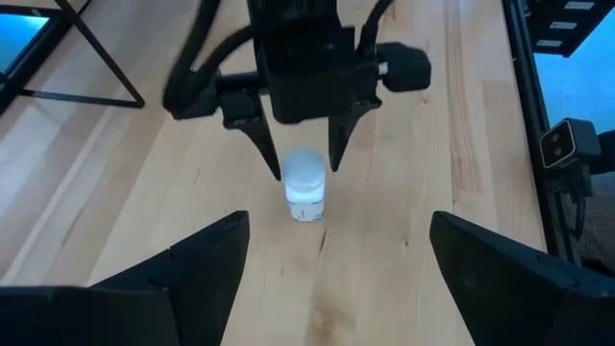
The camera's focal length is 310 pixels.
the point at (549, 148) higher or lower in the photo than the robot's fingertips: higher
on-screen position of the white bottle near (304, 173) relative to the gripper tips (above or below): above
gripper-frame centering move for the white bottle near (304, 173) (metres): left by 0.02 / down by 0.04
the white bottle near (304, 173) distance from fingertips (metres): 0.17
